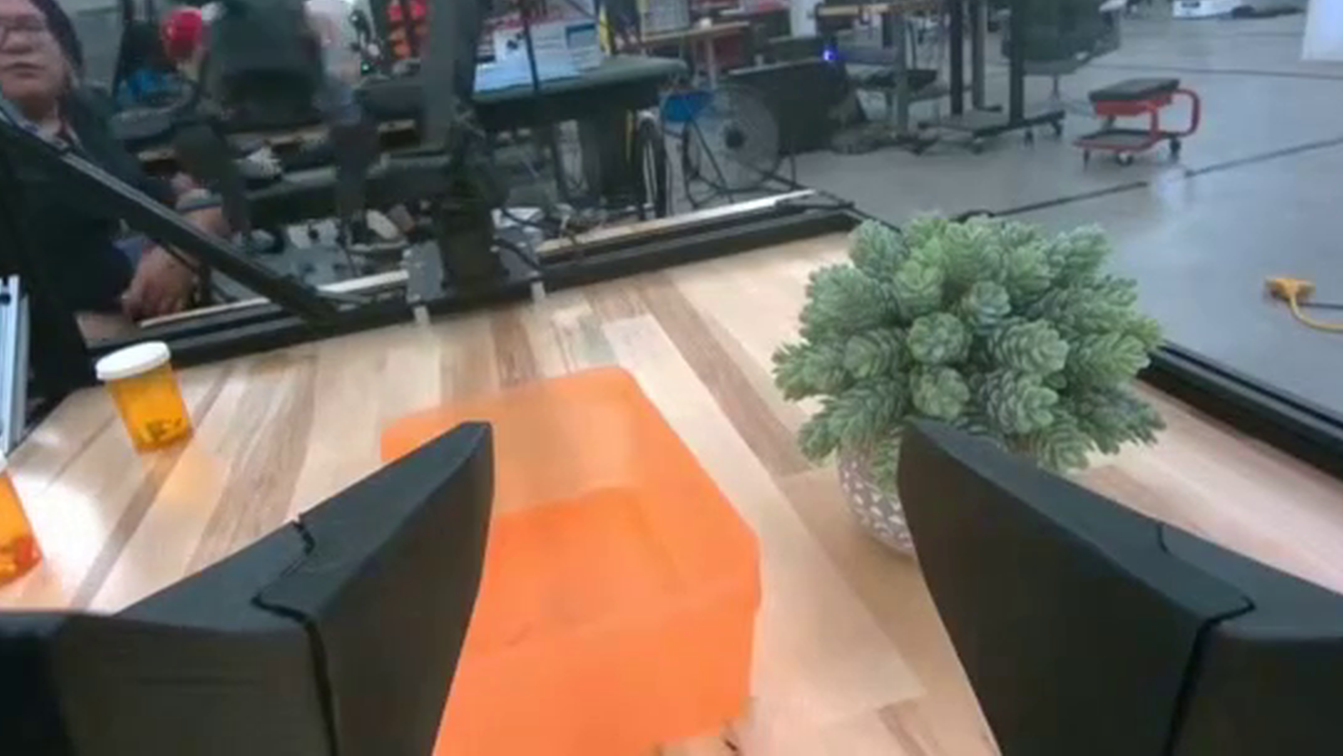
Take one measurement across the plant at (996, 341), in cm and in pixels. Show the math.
Physical size ≈ 14.7 cm
Endpoints: (777, 369), (1152, 322)
Size in pixels = √((1152 − 777)² + (369 − 322)²) = 378 px
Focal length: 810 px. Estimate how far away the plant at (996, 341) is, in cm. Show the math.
Depth = focal length × physical size / size in pixels = 810 × 14.7 / 378 = 31.5 cm
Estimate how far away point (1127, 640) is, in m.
0.065
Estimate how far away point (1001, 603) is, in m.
0.082
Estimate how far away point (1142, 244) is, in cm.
281.7
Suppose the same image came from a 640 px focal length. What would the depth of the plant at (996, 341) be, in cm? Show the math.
Depth = focal length × physical size / size in pixels = 640 × 14.7 / 378 = 24.9 cm
